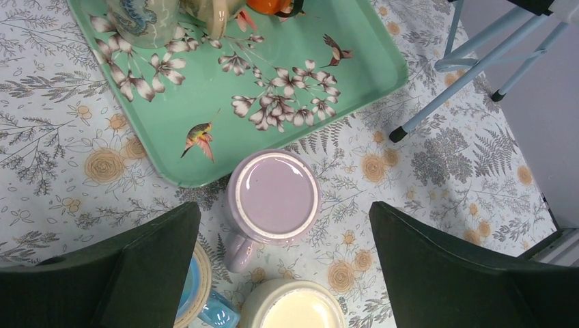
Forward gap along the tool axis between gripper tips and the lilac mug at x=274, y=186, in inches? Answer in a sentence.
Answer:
Moving straight along its axis, the tool tip reaches the level of the lilac mug at x=274, y=186 after 4.1 inches.
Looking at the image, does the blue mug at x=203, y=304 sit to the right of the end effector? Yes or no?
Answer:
No.
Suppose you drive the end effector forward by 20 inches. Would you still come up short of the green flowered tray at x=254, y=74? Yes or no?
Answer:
No.
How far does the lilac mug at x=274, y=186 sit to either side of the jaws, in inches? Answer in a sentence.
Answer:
The left-right offset of the lilac mug at x=274, y=186 with respect to the end effector is 0.6 inches to the left.
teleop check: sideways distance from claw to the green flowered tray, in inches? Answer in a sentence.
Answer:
Taken left-right from the claw, the green flowered tray is located 2.0 inches to the left.
